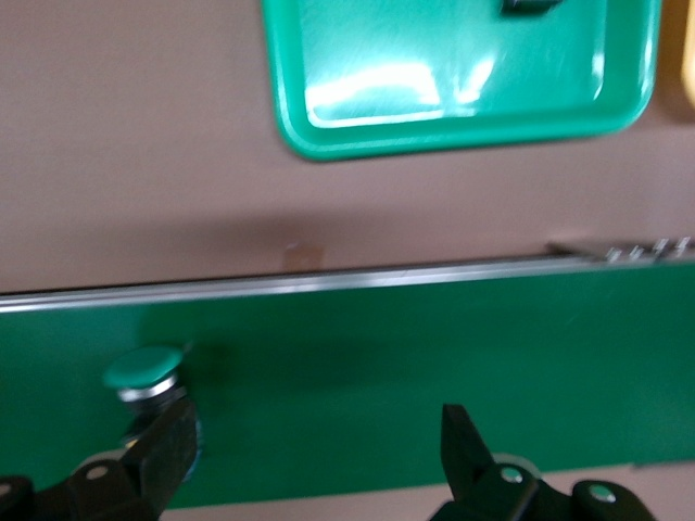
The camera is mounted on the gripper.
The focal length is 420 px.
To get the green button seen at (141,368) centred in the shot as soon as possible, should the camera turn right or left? left
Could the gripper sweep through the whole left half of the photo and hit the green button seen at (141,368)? yes
